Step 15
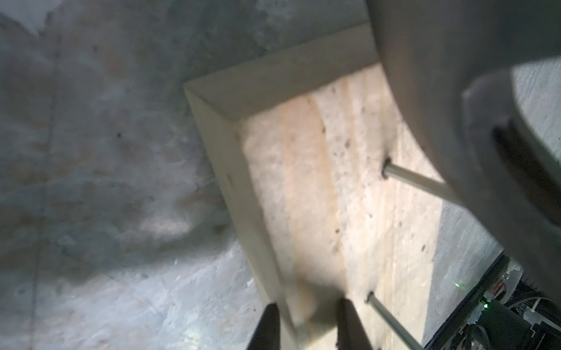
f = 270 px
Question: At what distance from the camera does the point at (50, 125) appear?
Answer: It's 5.8 centimeters away.

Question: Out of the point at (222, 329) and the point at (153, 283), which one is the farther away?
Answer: The point at (222, 329) is more distant.

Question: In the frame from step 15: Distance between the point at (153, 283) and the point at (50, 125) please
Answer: ~4.8 centimeters

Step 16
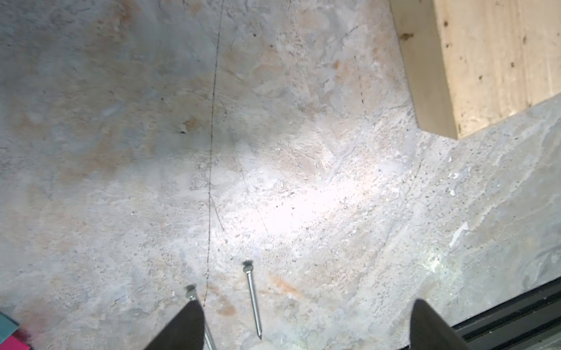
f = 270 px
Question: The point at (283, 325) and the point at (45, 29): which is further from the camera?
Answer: The point at (283, 325).

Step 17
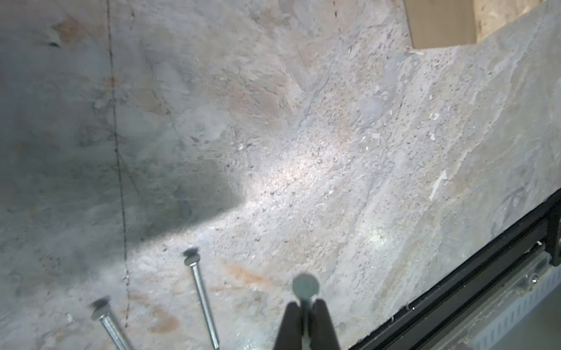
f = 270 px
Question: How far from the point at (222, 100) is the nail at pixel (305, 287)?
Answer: About 7.9 centimeters.

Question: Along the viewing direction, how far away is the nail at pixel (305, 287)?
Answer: Its depth is about 9.2 centimeters.

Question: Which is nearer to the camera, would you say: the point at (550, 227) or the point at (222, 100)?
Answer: It's the point at (222, 100).

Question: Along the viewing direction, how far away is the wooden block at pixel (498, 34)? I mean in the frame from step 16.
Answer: Roughly 12.7 centimeters.

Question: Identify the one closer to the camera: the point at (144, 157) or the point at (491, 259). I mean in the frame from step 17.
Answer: The point at (144, 157) is closest.

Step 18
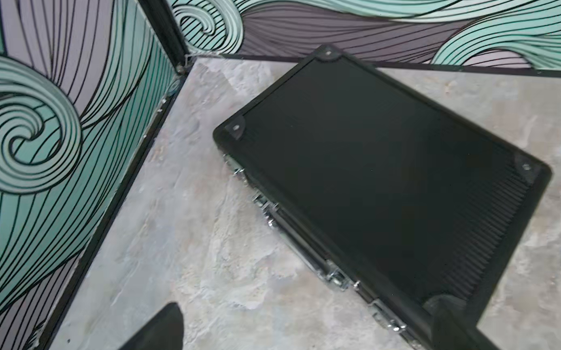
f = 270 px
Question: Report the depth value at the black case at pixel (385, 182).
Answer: The camera is 26.8 centimeters from the black case at pixel (385, 182).

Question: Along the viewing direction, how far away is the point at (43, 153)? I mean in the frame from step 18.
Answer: I'd say 32.6 centimeters.

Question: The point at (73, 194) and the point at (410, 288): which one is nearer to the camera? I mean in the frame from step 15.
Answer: Going with the point at (73, 194).

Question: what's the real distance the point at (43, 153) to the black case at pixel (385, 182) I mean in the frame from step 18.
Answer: roughly 37.3 centimeters

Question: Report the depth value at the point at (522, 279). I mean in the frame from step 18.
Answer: The point at (522, 279) sits about 25.6 centimeters away.

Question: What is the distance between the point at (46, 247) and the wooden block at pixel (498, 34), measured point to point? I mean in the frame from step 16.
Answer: Around 27.5 centimeters, point to point.

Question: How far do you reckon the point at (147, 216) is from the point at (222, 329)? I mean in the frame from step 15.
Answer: Estimated: 5.7 centimeters.

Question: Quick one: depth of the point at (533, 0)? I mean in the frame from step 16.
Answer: The depth is 12.3 centimeters.

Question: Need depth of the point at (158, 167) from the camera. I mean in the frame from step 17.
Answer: The camera is 12.0 centimeters from the point at (158, 167).

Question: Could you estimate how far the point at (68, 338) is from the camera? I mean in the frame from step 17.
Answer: That's 12.9 centimeters.

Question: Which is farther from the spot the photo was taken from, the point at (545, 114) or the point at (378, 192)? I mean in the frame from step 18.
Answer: The point at (545, 114) is more distant.

